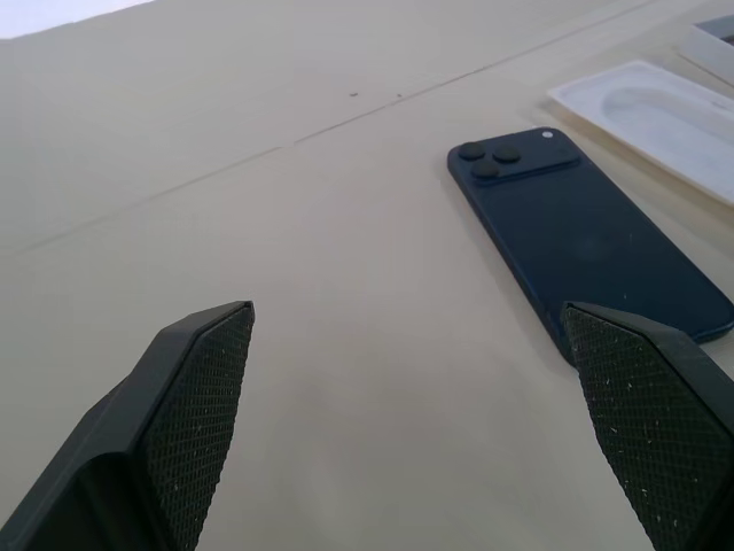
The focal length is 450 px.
What's the camera's distance to the spot at pixel <639, 442>? Report lengths in centimetres.
Looks like 7.4 centimeters.

how far is the insert tray at <671, 114> from the spot at pixel <639, 442> in real life
Report lengths in centimetres.
The distance is about 29.3 centimeters.

How far do you reckon the spot at pixel <647, 62> is from the spot at pixel <479, 137>? Report lengths in centimetres.
I get 16.2 centimeters.

i need the depth for the insert tray at <671, 114>
Report lengths in centimetres.
That's 28.7 centimeters.

Please identify which of the spot at pixel <647, 62> and the spot at pixel <680, 184> is nearest the camera.
Should be the spot at pixel <680, 184>.

